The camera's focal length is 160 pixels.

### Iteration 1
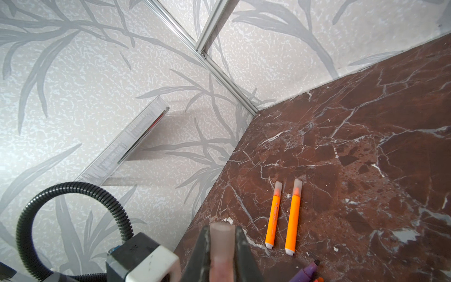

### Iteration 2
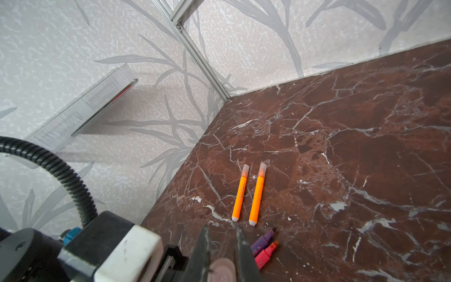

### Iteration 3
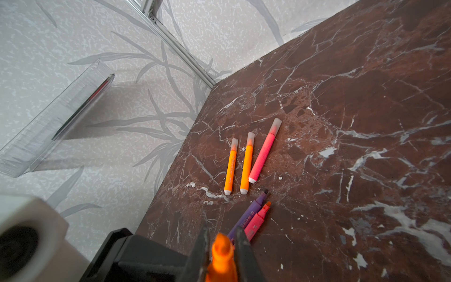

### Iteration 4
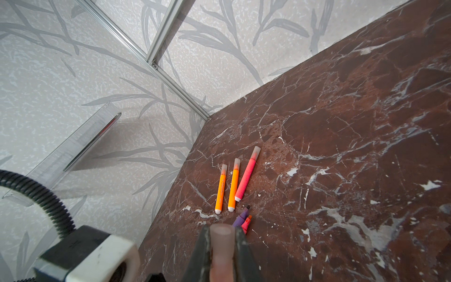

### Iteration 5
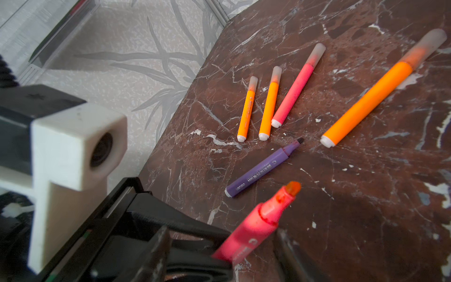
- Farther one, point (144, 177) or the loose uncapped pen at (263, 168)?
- Point (144, 177) is farther.
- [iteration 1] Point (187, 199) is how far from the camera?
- It's roughly 684 mm from the lens.
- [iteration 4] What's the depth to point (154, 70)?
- About 790 mm from the camera.
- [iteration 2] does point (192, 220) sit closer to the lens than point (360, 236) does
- Nope.
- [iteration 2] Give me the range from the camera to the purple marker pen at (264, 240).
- The depth is 273 mm.
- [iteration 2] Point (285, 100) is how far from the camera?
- Approximately 502 mm.
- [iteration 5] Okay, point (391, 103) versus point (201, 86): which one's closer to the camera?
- The closer one is point (391, 103).
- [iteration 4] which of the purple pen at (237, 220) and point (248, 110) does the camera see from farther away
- Point (248, 110) is more distant.
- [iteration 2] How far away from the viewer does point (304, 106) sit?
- The depth is 431 mm.
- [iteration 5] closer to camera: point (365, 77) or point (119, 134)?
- The closer one is point (119, 134).
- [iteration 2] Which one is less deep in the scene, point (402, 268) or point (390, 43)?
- Should be point (402, 268).
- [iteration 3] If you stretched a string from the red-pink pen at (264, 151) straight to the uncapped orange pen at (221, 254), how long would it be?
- I'd say 253 mm.
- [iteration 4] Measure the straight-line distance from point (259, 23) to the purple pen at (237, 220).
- I get 538 mm.
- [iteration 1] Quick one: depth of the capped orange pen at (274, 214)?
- Depth: 329 mm.
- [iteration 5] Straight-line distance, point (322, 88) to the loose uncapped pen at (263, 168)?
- I'd say 130 mm.
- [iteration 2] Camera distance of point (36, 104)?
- It's 460 mm away.
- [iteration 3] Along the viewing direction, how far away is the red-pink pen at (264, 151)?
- Looks like 306 mm.
